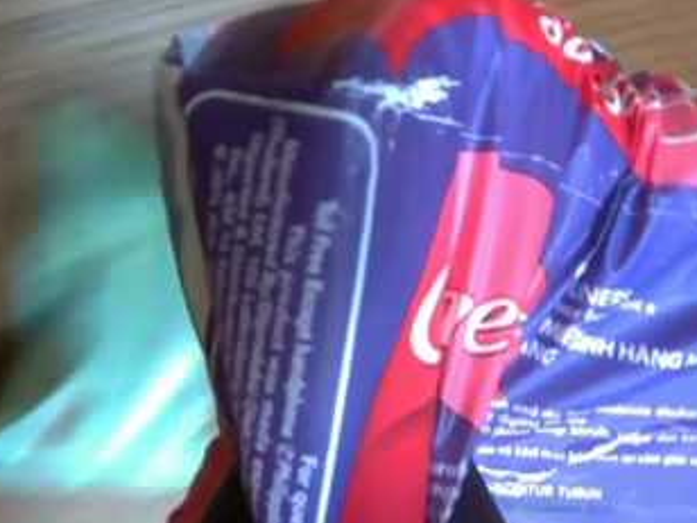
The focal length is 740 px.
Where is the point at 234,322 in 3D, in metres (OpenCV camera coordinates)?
(-0.010, 0.005, 0.068)

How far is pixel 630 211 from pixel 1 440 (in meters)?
0.230

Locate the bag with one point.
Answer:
[578, 297]

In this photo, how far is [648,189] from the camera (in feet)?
0.298

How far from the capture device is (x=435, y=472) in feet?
0.219

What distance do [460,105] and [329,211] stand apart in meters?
0.016

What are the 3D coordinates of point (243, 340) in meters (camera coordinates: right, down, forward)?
(-0.010, 0.007, 0.067)

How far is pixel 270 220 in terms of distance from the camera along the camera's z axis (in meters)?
0.065

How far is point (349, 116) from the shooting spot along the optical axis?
63 millimetres

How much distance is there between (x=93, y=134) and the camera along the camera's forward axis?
0.247 metres

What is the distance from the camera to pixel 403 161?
2.48 inches

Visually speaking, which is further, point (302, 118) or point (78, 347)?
point (78, 347)

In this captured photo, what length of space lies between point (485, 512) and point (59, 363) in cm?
21.6

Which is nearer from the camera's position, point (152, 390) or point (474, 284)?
point (474, 284)

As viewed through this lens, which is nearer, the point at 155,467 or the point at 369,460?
the point at 369,460

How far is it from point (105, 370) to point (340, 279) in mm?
209

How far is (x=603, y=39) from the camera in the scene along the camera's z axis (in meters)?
0.320

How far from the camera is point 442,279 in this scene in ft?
0.216
